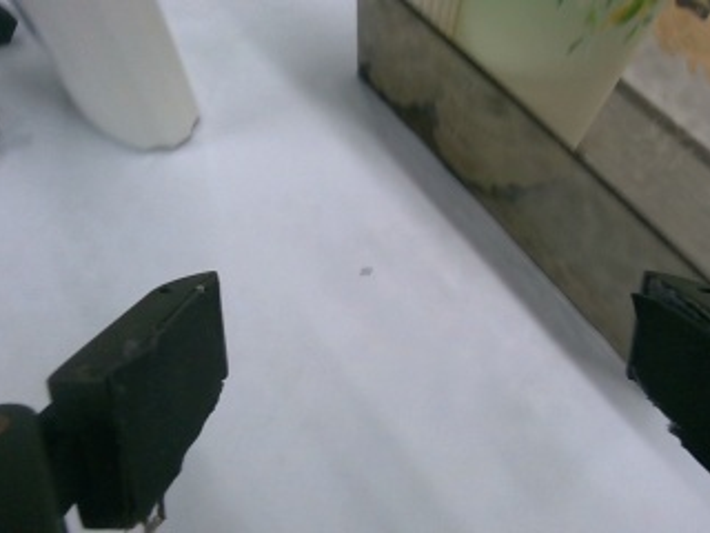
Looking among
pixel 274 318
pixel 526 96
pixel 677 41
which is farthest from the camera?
pixel 677 41

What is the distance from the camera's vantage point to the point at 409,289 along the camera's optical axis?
24.1cm

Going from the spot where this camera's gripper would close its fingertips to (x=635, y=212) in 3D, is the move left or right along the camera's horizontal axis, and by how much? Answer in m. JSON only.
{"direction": "right", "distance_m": 0.087}

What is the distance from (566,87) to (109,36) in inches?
7.93

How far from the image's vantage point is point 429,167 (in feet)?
0.904

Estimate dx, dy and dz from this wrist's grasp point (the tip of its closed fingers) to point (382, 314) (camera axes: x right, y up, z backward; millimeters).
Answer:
(-2, -17, -124)

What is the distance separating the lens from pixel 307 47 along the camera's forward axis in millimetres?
320

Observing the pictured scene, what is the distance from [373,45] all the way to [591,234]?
160mm

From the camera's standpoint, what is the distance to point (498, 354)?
8.90 inches

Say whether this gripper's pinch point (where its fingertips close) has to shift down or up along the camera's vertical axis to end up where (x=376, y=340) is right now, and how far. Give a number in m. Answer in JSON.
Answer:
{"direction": "down", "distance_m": 0.029}

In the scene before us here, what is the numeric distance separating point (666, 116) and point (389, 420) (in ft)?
0.844

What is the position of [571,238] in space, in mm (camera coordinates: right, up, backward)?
(96, 12, -208)

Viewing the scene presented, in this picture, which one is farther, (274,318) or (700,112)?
(700,112)

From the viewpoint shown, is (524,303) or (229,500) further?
(524,303)

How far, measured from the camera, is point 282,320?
0.234 meters

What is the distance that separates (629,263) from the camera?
7.30 inches

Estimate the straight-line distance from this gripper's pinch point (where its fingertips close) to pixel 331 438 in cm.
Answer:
12.2

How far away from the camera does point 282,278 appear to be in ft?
0.802

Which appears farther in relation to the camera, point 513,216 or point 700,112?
point 700,112

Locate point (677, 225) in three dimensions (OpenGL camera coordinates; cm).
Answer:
(18.1, 2.3, -25.8)

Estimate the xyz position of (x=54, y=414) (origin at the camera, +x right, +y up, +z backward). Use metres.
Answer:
(-0.037, -0.018, -0.062)

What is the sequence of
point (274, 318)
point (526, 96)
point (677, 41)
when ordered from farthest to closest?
point (677, 41) → point (274, 318) → point (526, 96)

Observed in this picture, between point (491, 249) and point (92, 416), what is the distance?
8.58 inches

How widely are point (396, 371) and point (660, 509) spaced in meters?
0.126

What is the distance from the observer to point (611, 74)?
187 millimetres

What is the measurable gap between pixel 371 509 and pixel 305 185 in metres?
0.166

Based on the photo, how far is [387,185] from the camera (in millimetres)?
270
